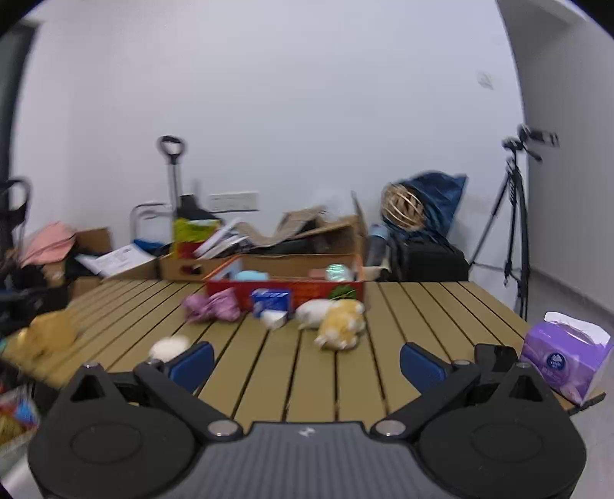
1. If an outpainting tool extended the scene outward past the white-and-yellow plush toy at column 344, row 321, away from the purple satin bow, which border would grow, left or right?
Right
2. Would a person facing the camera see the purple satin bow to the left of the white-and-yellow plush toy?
No
